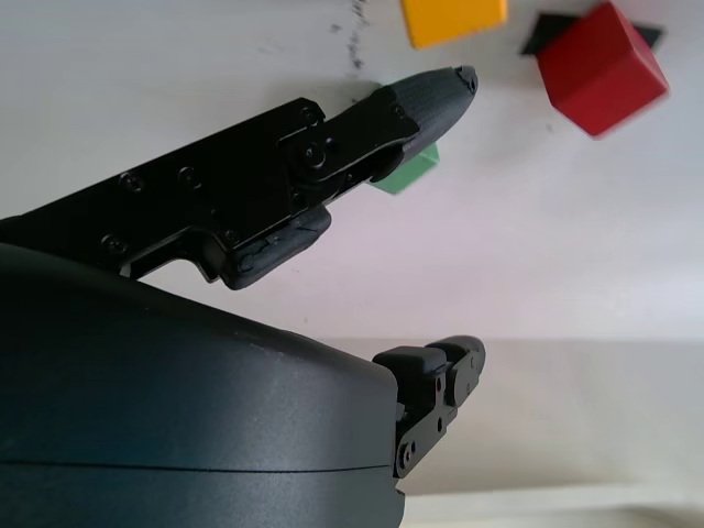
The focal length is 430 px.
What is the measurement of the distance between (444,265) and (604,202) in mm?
183

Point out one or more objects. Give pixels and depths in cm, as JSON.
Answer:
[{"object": "yellow block", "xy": [450, 17], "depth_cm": 20.1}, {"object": "red block", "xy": [604, 65], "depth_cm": 23.2}, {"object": "green block", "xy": [404, 179], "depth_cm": 30.2}]

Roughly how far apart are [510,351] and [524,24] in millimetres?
653

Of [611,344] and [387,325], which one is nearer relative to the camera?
[387,325]

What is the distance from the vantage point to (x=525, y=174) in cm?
38.3

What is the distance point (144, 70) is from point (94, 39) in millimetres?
30

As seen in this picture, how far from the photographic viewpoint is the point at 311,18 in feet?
0.811

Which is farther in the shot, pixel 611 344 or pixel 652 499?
pixel 611 344

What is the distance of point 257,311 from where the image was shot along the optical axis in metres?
0.639

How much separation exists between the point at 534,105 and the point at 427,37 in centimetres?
14.2

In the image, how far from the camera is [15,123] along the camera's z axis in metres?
0.303

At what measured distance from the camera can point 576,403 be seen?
31.15 inches

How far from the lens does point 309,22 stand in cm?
25.0

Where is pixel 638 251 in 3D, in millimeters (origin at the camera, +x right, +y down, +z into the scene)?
(332, -16, 513)

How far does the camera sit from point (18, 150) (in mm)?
325

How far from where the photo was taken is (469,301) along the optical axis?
0.633 m

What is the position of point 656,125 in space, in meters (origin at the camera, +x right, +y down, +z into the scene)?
(0.231, -0.109, 0.336)

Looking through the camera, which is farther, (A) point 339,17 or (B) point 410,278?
(B) point 410,278
